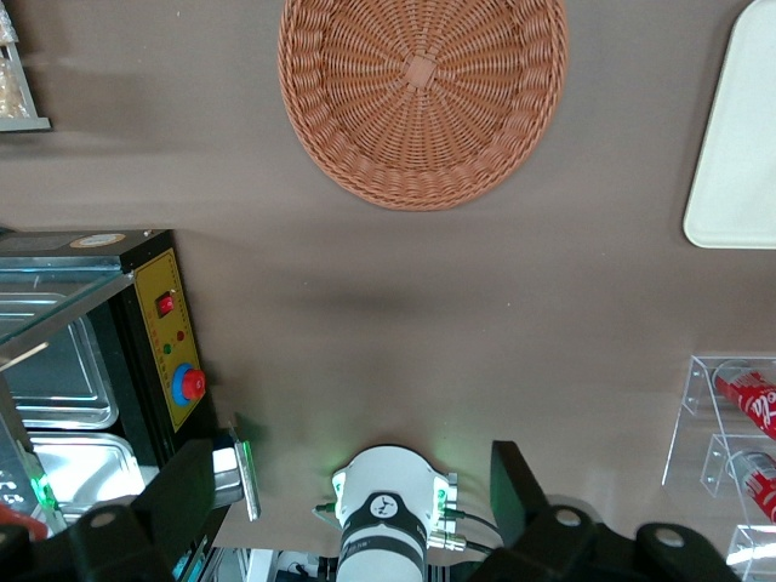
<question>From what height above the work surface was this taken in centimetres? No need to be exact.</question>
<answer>58</answer>
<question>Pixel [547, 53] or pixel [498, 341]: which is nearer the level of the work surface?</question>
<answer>pixel [498, 341]</answer>
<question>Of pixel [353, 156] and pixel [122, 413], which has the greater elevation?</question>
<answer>pixel [122, 413]</answer>
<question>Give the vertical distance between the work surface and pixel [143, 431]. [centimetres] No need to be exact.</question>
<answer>14</answer>
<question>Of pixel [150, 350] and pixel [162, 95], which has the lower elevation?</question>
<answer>pixel [162, 95]</answer>
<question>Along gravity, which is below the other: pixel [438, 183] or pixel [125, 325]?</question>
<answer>pixel [438, 183]</answer>
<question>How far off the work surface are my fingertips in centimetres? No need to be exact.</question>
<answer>46</answer>
